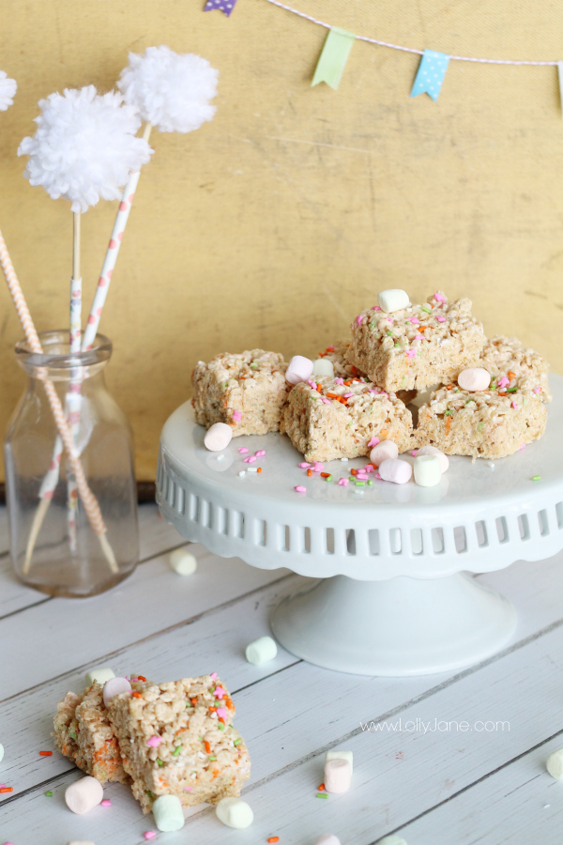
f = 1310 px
the cake stand pedestal base at pixel (394,624) real-world length ... 12.0 centimeters
the blue polka dot flag at pixel (431,74) measured width ... 1.4 centimeters
object length the stack of rice krispie treats at pixel (387,387) ... 16.6 centimeters
